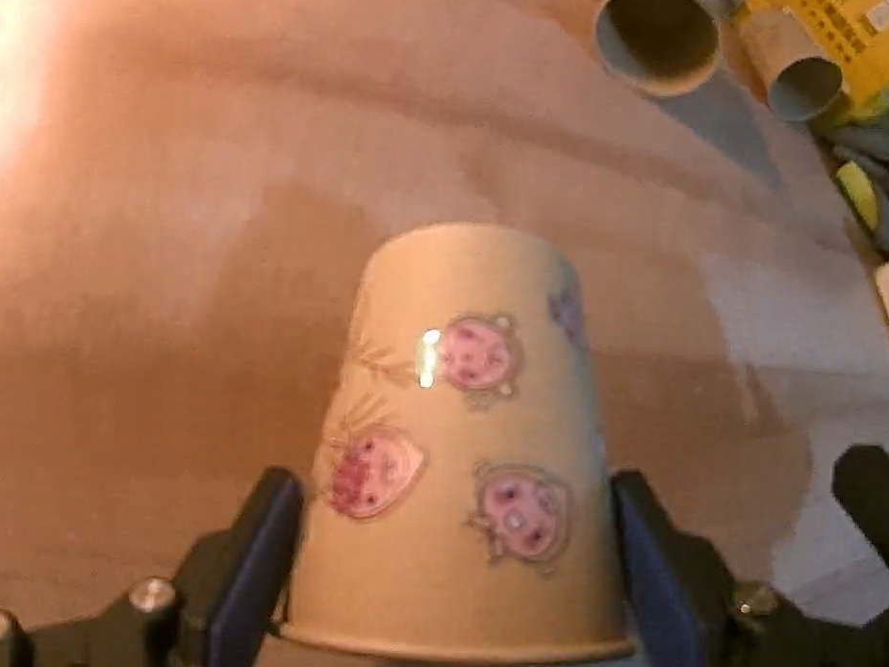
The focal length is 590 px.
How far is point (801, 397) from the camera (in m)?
0.276
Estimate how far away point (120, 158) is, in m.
0.162
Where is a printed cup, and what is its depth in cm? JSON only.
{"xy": [460, 509], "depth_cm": 9.0}
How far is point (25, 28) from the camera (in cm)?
15.8
